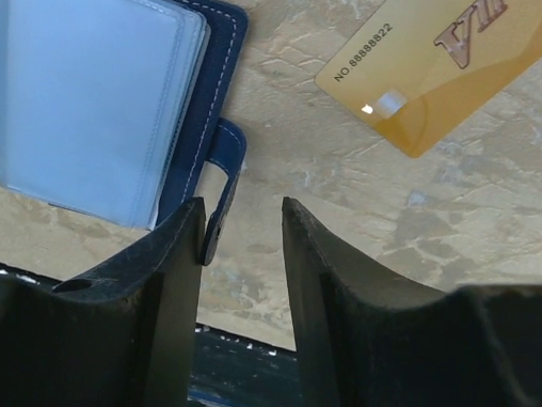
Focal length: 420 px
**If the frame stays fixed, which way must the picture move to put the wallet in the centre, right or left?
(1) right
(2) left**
(1)

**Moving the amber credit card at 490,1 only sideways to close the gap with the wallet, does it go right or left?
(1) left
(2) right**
(1)

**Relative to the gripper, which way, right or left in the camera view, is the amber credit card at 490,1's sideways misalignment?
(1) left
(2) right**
(2)

